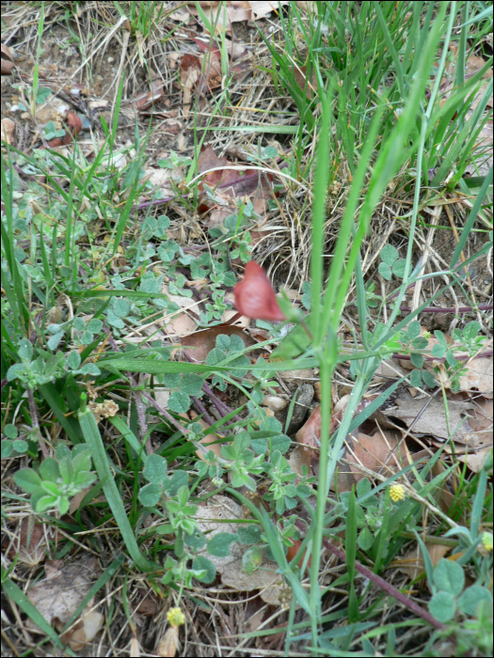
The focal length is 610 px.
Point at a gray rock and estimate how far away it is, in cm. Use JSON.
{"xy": [298, 408], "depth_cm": 21.7}
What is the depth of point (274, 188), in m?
0.263
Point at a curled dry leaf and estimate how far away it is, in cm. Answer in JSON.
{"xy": [237, 553], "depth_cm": 18.8}
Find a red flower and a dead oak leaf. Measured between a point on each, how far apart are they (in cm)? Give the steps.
Red flower: at (257, 295), depth ≈ 12.9 cm
Dead oak leaf: at (432, 416), depth ≈ 20.8 cm
Offset across the image ≈ 7.2 cm
Depth offset = 20.8 - 12.9 = 7.9 cm
Total distance = sqrt(offset across the image^2 + depth offset^2) = sqrt(7.2^2 + 7.9^2) = 10.7 cm
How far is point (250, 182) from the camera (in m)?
0.274
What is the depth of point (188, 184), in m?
0.263
